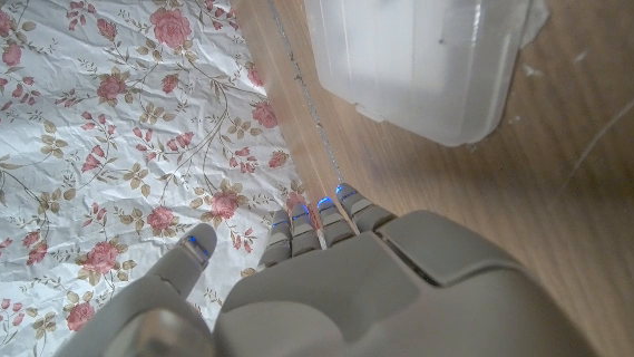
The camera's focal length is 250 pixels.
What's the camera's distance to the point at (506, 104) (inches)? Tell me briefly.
Looks like 3.9 inches.
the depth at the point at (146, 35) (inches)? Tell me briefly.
Somewhere near 20.5 inches.
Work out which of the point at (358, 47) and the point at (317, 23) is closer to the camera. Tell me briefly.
Going with the point at (358, 47).
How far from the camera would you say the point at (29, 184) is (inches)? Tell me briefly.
Roughly 17.0 inches from the viewpoint.
